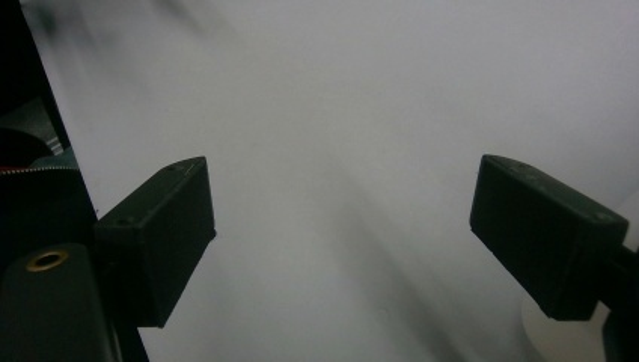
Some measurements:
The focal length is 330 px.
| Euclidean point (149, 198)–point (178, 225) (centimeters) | 1 |
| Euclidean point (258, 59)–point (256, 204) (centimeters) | 12 |
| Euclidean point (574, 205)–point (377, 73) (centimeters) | 17 |
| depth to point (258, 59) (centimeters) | 25 |
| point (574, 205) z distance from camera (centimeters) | 7 |
